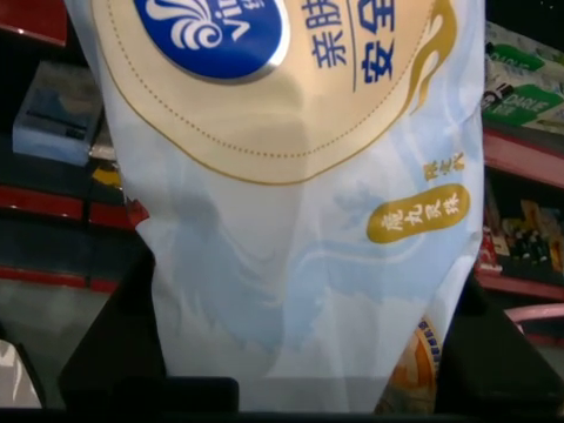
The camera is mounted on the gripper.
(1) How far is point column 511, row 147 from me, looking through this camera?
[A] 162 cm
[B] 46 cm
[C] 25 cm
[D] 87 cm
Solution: B
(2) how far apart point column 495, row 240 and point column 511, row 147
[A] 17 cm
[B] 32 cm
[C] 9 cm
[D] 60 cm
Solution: D
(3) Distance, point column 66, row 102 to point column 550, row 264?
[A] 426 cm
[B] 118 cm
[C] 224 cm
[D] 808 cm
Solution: B
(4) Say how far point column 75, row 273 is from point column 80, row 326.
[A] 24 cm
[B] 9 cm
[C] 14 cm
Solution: C
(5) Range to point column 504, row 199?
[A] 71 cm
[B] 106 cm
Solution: B
